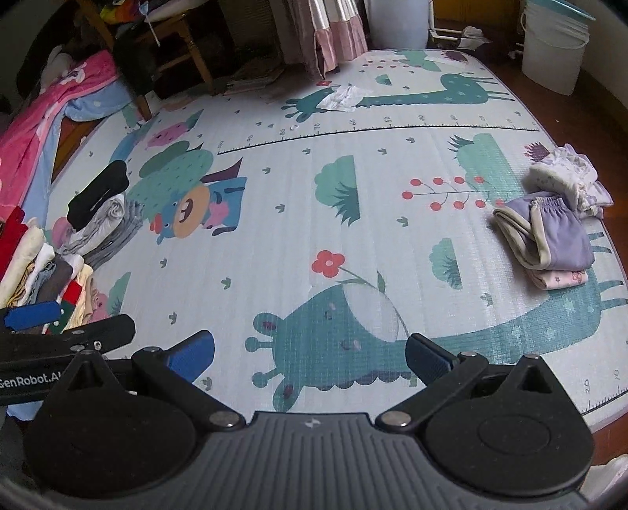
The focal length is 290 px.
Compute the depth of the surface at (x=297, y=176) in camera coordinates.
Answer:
The surface at (x=297, y=176) sits about 0.676m away.
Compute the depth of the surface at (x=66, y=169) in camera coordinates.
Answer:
The surface at (x=66, y=169) sits about 0.740m away.
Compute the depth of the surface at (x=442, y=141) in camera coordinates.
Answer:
The surface at (x=442, y=141) sits about 0.651m away.
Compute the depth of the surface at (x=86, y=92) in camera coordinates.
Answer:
The surface at (x=86, y=92) sits about 0.750m away.
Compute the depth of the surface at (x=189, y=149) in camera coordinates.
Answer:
The surface at (x=189, y=149) sits about 0.867m away.
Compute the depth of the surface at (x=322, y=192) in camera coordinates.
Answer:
The surface at (x=322, y=192) sits about 0.635m away.
